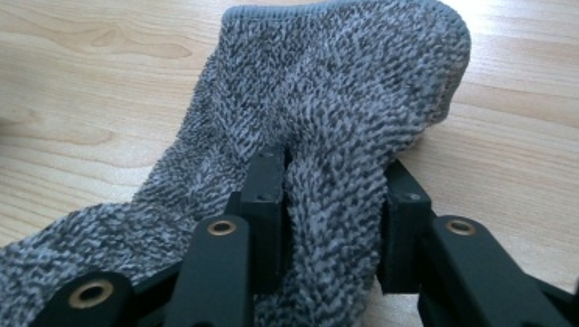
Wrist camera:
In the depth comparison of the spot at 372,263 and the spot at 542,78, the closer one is the spot at 372,263.
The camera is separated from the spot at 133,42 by 19 centimetres.
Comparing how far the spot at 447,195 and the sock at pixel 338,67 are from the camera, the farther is the spot at 447,195.
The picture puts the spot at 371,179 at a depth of 8 centimetres.
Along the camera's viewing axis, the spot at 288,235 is 8 centimetres out.
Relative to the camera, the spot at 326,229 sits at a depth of 8 centimetres.
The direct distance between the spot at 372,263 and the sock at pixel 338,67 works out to 5 centimetres.
